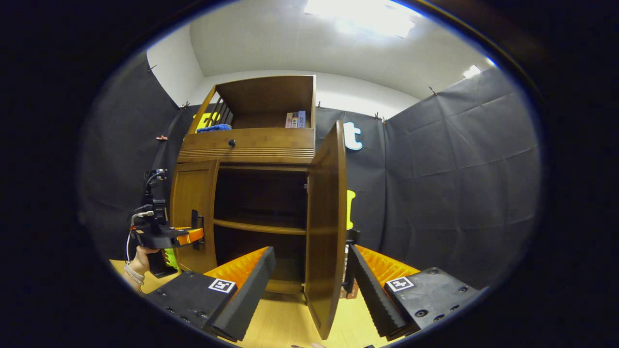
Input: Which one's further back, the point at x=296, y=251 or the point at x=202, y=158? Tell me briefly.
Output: I'd go with the point at x=296, y=251.
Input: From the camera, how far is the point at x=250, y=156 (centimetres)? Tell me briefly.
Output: Estimated at 48.6 centimetres.
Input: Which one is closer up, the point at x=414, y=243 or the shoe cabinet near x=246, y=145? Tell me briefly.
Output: I'd say the shoe cabinet near x=246, y=145.
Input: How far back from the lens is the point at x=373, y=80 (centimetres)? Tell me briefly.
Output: Its depth is about 183.1 centimetres.
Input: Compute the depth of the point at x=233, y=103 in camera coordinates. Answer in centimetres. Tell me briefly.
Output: About 82.9 centimetres from the camera.
